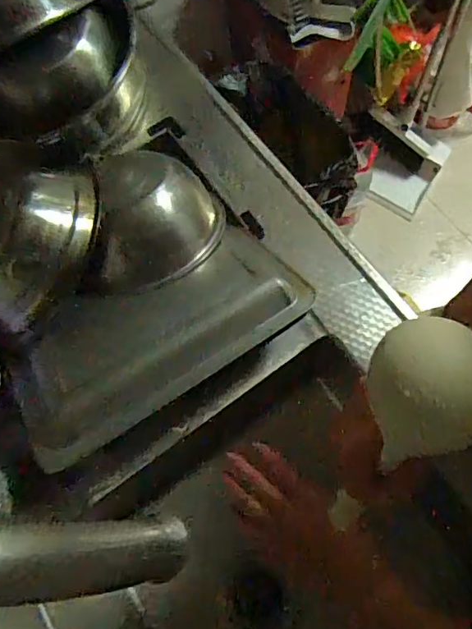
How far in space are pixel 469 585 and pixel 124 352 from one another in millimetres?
412

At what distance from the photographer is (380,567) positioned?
55.1 cm

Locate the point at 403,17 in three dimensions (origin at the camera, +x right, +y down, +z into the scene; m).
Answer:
(0.439, -0.778, 1.214)

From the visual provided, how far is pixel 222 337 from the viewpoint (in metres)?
0.50

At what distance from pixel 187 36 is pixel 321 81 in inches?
12.56

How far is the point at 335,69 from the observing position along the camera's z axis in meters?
1.04

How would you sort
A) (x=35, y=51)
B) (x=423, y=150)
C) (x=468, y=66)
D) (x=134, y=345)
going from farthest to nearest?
(x=423, y=150) > (x=468, y=66) > (x=35, y=51) > (x=134, y=345)

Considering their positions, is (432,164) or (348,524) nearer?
(348,524)

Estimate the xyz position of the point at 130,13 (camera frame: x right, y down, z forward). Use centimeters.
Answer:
(-14.8, -41.7, 65.6)

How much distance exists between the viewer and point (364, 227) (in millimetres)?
1454

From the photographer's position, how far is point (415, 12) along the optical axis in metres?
1.21

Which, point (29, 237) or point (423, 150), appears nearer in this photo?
point (29, 237)

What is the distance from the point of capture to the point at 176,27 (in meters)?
1.05

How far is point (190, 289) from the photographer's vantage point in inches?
20.41

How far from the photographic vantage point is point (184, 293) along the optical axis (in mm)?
517

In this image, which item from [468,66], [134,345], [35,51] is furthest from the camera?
[468,66]

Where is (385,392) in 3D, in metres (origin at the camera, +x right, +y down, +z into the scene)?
(0.084, 0.043, 0.286)

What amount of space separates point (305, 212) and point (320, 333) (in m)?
0.16

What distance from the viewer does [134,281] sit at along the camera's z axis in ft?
1.76

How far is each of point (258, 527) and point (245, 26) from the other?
3.210 feet

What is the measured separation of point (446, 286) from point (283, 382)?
1.04 m

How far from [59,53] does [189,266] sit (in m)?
0.34

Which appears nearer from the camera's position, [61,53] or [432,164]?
[61,53]
